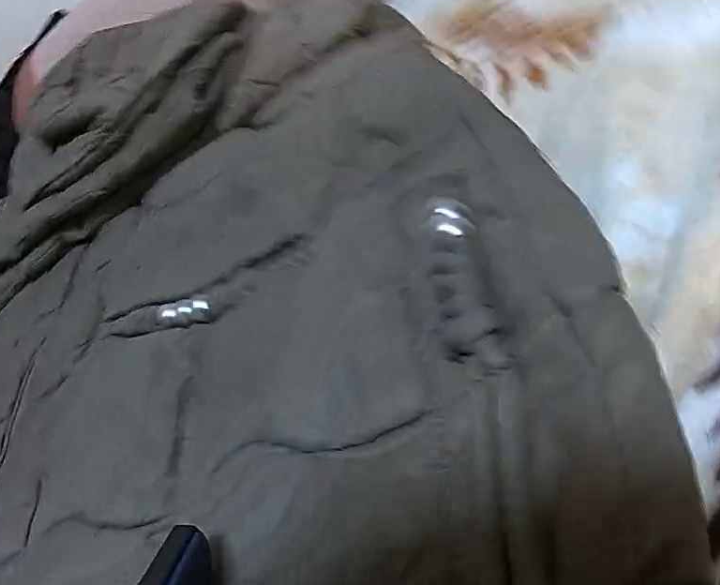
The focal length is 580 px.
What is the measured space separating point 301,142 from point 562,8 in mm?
176

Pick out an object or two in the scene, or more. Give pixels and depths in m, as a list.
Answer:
- jacket (283, 347): 0.165 m

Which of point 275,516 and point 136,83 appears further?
point 136,83

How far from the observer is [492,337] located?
0.387ft

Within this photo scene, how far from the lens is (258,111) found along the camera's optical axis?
1.119 ft

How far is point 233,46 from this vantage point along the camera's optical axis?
0.389 meters

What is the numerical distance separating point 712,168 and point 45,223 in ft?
1.363

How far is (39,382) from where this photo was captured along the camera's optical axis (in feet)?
0.882

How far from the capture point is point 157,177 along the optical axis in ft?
1.232

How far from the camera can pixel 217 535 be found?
13.1 centimetres

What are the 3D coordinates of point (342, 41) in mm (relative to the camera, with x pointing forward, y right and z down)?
(333, -11, -156)

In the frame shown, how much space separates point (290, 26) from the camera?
0.365 m

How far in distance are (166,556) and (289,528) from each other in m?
0.032

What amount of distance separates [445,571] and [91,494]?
0.140m

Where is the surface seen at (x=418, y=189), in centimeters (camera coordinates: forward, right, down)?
(17.2, 1.7, -3.1)

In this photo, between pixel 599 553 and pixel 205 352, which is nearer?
pixel 599 553

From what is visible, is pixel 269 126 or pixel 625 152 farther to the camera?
pixel 269 126

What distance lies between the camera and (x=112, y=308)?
0.272m
